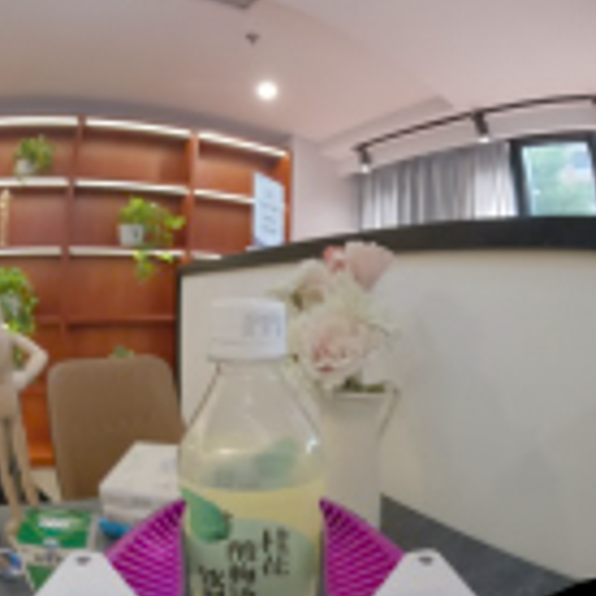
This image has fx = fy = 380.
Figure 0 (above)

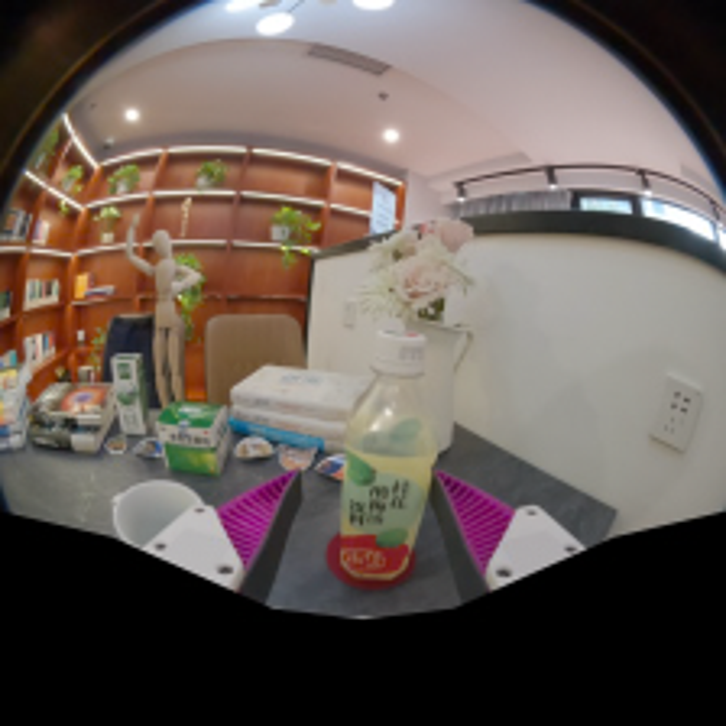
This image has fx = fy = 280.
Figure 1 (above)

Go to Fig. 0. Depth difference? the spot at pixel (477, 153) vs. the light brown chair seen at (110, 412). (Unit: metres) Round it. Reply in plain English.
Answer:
Around 1.4 m deeper.
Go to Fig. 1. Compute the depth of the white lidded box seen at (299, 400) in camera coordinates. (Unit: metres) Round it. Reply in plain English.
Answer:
About 0.4 m.
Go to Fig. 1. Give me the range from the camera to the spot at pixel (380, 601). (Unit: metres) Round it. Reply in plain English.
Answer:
Its depth is about 0.2 m.
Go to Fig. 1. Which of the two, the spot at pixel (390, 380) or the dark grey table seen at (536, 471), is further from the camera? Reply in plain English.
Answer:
Farther: the dark grey table seen at (536, 471)
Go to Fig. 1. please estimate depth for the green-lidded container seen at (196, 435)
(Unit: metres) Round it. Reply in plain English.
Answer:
Maybe 0.3 m.
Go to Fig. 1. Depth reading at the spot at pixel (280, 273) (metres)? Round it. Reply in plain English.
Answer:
It's about 2.3 m away.
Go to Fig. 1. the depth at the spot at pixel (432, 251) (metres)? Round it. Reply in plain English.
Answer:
It's 0.4 m away.
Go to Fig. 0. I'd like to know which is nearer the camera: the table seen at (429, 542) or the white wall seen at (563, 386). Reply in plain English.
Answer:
The white wall, it seems.
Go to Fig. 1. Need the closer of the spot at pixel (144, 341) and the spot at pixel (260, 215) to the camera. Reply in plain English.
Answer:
That's the spot at pixel (144, 341).
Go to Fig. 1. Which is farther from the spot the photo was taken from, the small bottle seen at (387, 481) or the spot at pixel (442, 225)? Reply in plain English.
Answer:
the spot at pixel (442, 225)
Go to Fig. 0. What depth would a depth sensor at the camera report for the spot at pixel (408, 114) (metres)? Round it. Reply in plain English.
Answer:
About 2.3 m from the camera.
